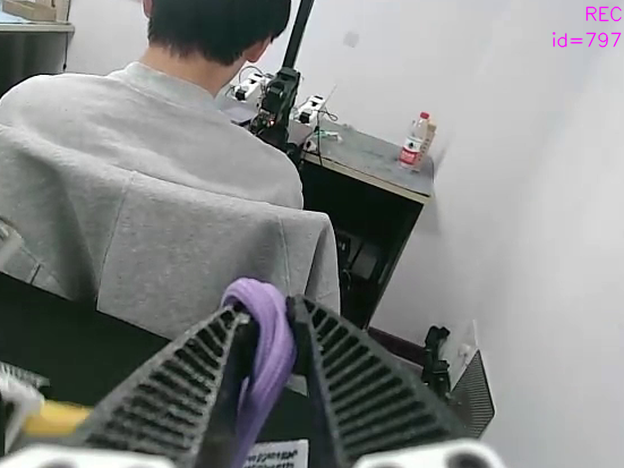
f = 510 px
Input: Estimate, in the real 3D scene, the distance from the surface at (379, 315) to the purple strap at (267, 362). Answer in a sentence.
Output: Taking depth into account, the surface at (379, 315) and the purple strap at (267, 362) are 7.8 feet apart.
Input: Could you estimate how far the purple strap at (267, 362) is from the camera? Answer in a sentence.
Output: The purple strap at (267, 362) has a depth from the camera of 0.4 feet.
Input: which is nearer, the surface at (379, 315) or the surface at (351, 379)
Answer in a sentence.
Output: Of the surface at (379, 315) and the surface at (351, 379), the camera is closer to the surface at (351, 379).
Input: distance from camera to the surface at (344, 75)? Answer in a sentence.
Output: The surface at (344, 75) has a depth from the camera of 7.3 feet.
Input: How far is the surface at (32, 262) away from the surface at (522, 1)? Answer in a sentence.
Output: distance from the surface at (32, 262) to the surface at (522, 1) is roughly 6.5 feet
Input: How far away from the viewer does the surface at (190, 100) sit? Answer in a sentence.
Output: The depth of the surface at (190, 100) is 2.3 feet.
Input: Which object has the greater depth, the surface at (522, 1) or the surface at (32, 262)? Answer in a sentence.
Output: Between the surface at (522, 1) and the surface at (32, 262), the greater distance from the camera belongs to the surface at (522, 1).
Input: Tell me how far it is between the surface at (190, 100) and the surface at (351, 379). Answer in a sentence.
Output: The Euclidean distance from the surface at (190, 100) to the surface at (351, 379) measures 2.2 feet.
